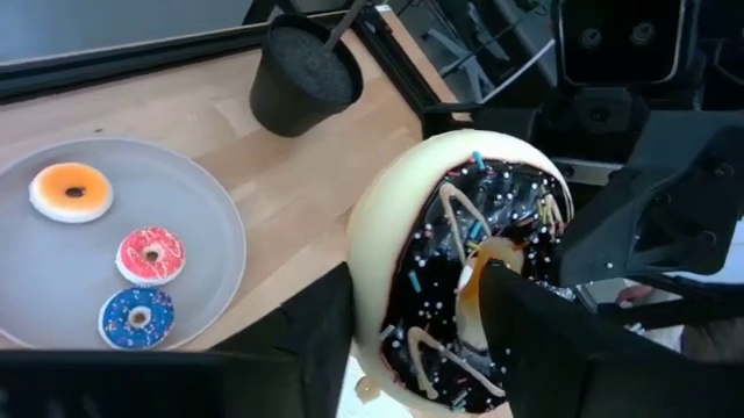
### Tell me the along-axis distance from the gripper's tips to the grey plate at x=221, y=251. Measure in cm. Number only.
22

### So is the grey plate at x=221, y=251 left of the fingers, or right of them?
left

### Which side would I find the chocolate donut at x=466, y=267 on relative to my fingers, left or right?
right

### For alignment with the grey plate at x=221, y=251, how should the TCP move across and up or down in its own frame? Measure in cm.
16 to the left and 10 down

